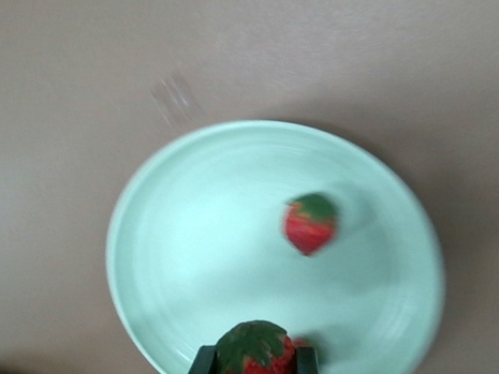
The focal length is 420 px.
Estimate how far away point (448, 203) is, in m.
0.239
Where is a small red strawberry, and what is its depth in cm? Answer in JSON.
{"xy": [255, 373], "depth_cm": 13.6}
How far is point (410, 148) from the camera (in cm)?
23.3
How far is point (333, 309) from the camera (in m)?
0.266
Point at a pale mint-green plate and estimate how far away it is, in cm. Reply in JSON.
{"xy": [194, 242], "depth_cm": 26.7}
